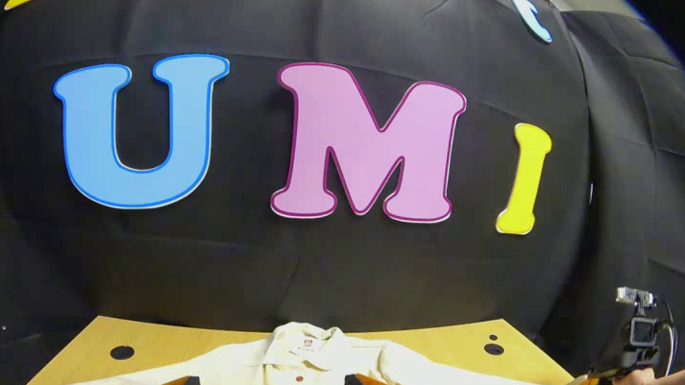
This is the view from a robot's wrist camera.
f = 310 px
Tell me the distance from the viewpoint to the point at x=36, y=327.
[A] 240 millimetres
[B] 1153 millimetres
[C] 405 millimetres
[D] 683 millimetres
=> C
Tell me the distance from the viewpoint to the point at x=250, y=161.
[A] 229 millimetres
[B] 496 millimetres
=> B
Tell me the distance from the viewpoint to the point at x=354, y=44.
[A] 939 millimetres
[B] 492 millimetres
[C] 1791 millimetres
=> B
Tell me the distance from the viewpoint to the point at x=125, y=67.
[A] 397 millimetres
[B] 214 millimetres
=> A
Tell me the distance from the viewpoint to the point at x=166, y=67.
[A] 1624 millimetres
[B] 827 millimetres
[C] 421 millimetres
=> C
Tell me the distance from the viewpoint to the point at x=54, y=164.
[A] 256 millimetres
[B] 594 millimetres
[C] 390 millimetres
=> C
